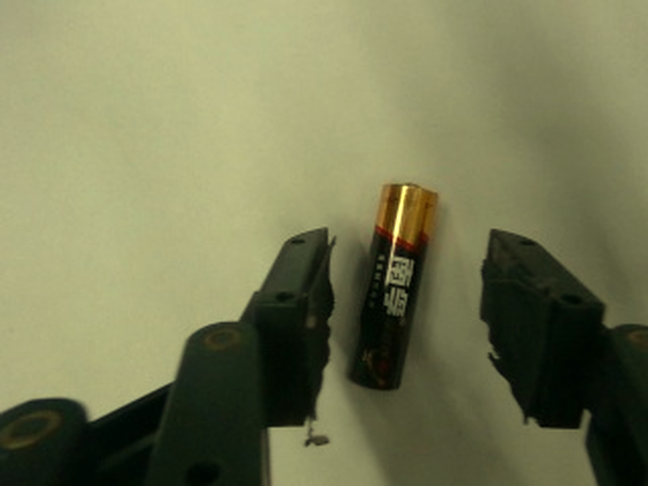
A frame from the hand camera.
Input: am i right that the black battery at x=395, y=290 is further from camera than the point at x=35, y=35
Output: no
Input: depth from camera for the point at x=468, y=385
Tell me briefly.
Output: The point at x=468, y=385 sits about 115 mm away.
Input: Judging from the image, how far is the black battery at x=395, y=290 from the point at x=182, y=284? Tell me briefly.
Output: The distance is about 58 mm.
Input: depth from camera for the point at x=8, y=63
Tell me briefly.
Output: Its depth is about 130 mm.
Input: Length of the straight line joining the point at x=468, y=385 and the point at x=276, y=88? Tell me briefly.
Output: It's about 96 mm.
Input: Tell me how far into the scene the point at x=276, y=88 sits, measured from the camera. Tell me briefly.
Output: The depth is 122 mm.
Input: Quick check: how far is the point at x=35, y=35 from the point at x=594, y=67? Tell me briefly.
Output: Around 155 mm.
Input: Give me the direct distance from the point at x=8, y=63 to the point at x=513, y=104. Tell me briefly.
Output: It's about 140 mm.
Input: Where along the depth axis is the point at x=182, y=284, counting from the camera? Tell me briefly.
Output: Roughly 123 mm from the viewpoint.
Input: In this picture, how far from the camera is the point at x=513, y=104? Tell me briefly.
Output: 116 mm or so.
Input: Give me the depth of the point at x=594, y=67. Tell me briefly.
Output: Approximately 114 mm.
